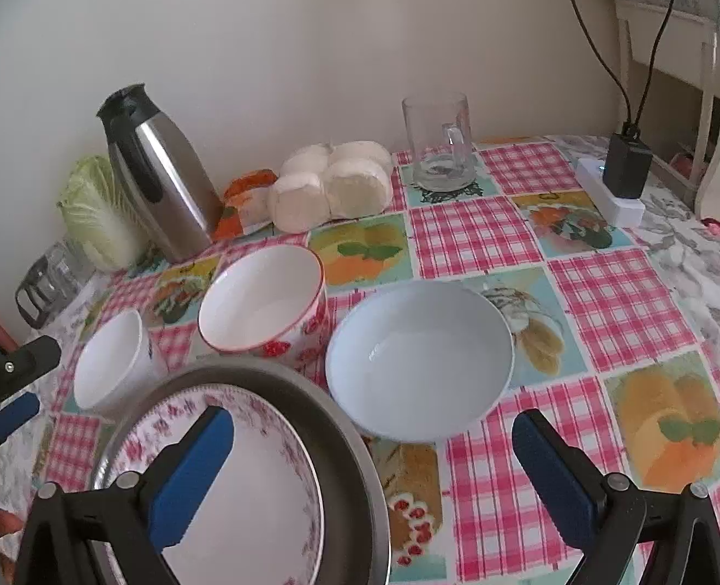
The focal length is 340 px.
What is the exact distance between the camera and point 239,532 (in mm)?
165

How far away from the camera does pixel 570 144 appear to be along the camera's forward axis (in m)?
0.425

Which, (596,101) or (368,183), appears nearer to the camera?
(368,183)

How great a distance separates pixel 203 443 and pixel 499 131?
0.601 meters

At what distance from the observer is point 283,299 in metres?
0.296

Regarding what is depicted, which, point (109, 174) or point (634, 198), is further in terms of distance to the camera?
point (109, 174)

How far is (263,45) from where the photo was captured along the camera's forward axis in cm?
40.4

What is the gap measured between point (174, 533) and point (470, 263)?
0.301 m

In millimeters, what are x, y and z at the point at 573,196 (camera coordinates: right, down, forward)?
(263, -123, 343)

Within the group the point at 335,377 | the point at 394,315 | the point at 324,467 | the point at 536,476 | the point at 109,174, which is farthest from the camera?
the point at 109,174

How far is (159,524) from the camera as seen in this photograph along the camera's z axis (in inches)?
2.16

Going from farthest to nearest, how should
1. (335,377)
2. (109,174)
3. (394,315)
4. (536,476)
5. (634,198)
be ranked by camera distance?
1. (109,174)
2. (634,198)
3. (394,315)
4. (335,377)
5. (536,476)

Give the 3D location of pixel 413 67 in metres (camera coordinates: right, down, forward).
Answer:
(0.081, -0.356, 0.438)

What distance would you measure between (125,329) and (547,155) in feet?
1.943

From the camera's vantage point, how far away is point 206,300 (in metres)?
0.269

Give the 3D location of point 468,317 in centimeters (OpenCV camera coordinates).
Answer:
(7.2, 1.6, 21.4)

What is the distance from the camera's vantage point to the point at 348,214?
15.44 inches

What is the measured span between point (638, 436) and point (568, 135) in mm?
502

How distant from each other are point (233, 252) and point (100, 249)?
0.265 meters

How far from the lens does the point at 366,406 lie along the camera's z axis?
198 millimetres

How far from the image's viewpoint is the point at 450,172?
0.380 metres

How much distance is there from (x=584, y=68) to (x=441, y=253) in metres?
0.483
